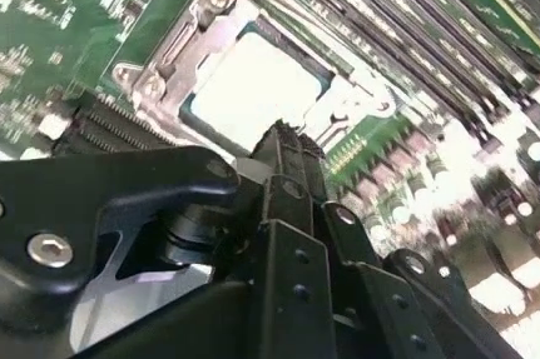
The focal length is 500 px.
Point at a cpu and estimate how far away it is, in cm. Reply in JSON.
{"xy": [253, 85], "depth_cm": 19.9}
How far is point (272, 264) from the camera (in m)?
0.09
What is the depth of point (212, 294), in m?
0.08
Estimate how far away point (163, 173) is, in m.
0.10
